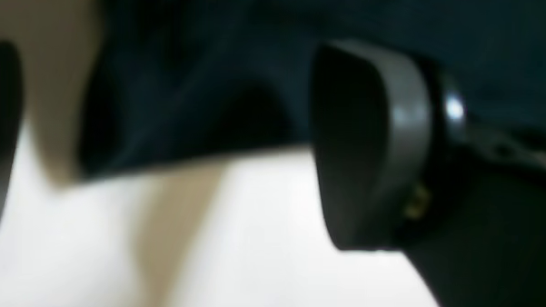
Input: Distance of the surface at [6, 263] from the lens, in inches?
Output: It's 4.9 inches away.
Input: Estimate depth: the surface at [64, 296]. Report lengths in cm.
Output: Estimated at 13.6 centimeters.
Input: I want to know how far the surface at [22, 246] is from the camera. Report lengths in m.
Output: About 0.125 meters.
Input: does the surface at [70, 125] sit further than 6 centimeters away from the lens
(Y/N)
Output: Y.
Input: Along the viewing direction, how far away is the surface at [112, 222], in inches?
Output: Approximately 5.4 inches.
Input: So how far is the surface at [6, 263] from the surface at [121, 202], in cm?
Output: roughly 3.4 centimeters
